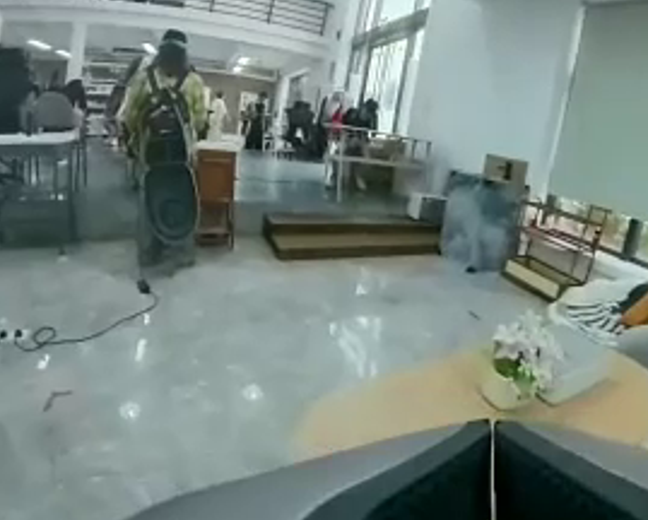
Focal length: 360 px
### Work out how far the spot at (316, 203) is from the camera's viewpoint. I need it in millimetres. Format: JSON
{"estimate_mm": 3691}

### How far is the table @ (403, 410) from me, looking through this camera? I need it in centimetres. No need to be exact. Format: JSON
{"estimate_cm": 75}

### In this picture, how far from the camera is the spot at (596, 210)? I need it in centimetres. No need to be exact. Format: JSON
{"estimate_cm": 209}

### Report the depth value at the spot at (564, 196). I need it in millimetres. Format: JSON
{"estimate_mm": 2590}

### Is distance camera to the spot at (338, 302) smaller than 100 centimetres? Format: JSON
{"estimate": false}

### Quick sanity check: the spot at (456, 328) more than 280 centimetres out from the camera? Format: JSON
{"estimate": false}

